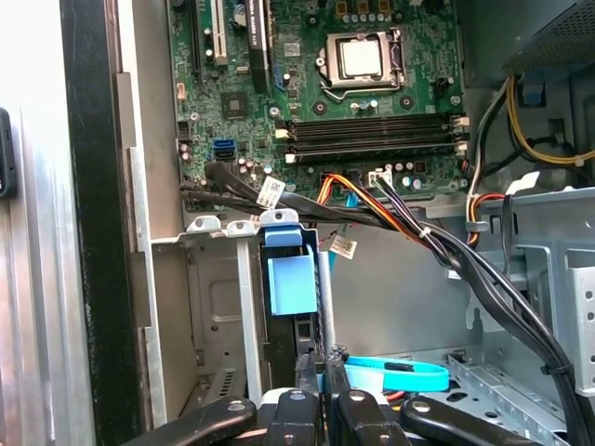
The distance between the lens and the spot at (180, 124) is 11.7 in.
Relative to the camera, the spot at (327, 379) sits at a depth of 5.3 in.
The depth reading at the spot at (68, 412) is 12.5 in.
